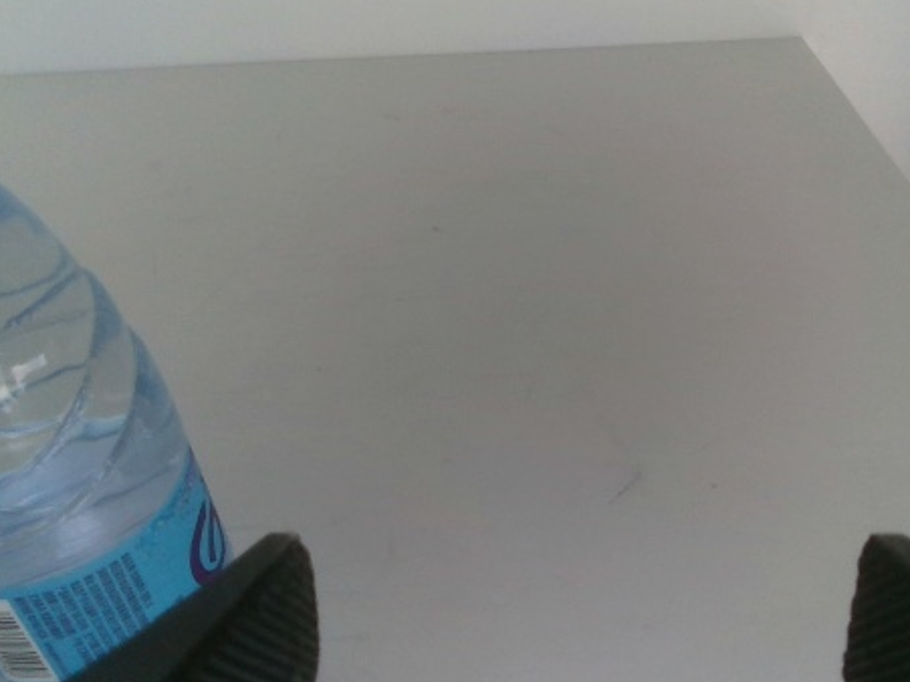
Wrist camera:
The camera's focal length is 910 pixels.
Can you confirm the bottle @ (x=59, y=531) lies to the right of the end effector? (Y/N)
N.
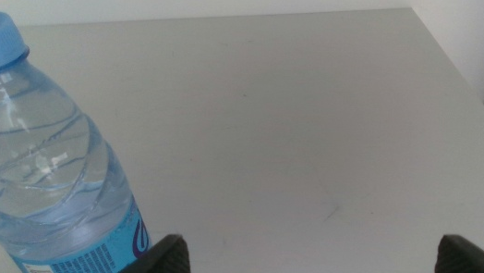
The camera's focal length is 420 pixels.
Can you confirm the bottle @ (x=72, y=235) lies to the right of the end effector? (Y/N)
N.
